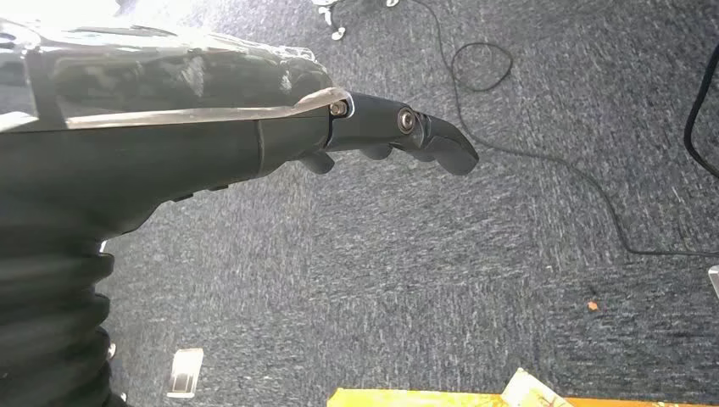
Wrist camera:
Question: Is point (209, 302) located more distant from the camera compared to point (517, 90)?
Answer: Yes.

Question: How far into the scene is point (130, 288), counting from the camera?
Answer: 1.257 m.

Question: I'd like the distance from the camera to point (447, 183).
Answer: 0.730 m.

